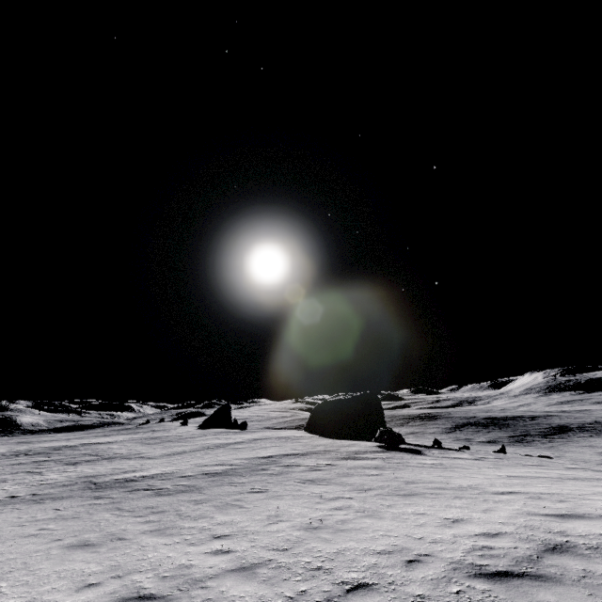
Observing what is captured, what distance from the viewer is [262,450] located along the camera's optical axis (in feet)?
84.1

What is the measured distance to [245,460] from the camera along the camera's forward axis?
814 inches

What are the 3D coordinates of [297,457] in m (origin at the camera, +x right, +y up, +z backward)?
(-0.22, -10.61, -20.39)

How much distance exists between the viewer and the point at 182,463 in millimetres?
22078

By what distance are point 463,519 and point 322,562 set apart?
161 inches

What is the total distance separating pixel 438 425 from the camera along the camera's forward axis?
76938mm

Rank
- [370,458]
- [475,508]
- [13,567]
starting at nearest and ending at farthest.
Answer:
[13,567], [475,508], [370,458]

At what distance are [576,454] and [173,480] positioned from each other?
56.9 meters

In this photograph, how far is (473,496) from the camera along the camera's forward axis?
9.67m

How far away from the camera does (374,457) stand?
18.8 meters

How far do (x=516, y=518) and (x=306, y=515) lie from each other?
5.35 metres

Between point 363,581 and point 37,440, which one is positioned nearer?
point 363,581

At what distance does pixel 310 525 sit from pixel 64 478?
20693mm

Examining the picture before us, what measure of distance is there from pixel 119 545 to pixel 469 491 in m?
10.6

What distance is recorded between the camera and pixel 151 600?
188 inches

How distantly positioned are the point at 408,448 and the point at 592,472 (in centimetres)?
1151

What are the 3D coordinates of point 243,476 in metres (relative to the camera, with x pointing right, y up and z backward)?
(-2.91, -8.82, -15.12)

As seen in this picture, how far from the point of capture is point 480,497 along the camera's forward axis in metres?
9.53

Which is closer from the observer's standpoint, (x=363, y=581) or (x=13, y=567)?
(x=363, y=581)

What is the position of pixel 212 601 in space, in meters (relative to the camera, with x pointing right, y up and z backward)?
(-1.36, -4.60, -4.61)

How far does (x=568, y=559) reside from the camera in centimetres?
521

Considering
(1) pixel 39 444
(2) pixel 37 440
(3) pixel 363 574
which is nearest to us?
(3) pixel 363 574

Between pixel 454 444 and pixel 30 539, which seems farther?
pixel 454 444
